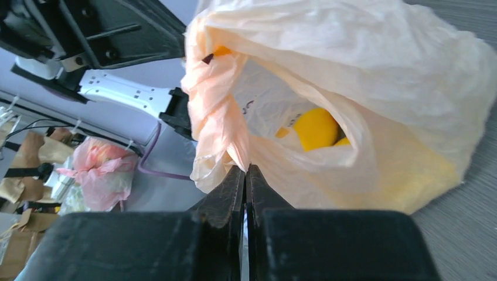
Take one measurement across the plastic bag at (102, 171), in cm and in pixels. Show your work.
Actual size: about 17.0 cm
Opposite edges: (82, 193), (124, 148)
Apparent size = sqrt((124 - 82)^2 + (193 - 148)^2) = 62 px
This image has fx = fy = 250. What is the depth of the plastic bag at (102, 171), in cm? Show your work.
Distance from the camera = focal length * actual size / apparent size = 250 * 17.0 / 62 = 68.5 cm
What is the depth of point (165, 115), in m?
0.442
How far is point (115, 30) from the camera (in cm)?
17.5
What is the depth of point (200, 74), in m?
0.132
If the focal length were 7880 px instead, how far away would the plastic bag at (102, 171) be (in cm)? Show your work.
Distance from the camera = focal length * actual size / apparent size = 7880 * 17.0 / 62 = 2160.6 cm
